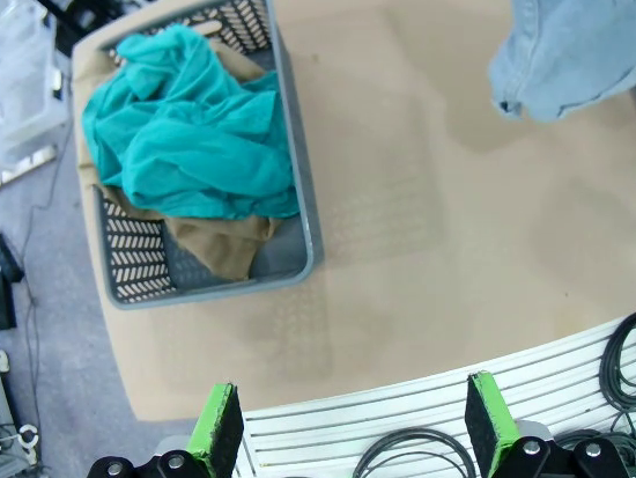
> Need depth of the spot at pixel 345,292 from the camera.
48.7 cm
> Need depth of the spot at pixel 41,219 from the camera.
161.2 cm
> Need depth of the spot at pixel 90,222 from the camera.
55.1 cm
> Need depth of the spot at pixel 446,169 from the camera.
46.8 cm
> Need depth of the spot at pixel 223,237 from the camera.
45.9 cm
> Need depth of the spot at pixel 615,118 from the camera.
43.0 cm
